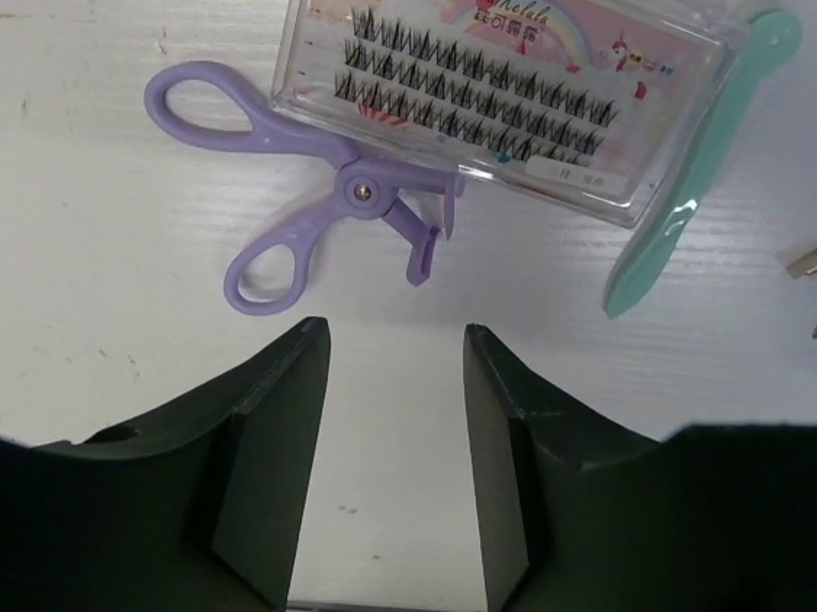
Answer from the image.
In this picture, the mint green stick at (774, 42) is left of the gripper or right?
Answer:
Right.
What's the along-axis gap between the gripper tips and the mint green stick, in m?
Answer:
0.067 m.
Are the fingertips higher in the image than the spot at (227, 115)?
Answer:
No.
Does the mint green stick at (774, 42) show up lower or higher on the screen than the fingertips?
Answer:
Higher.
